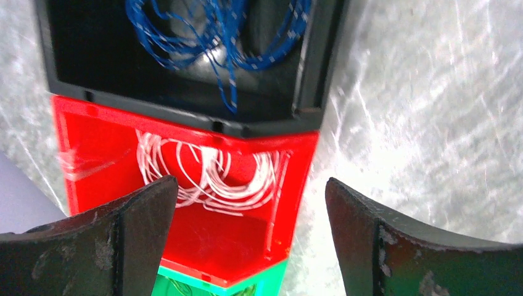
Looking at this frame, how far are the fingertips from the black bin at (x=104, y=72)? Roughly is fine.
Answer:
Estimated at 14 cm.
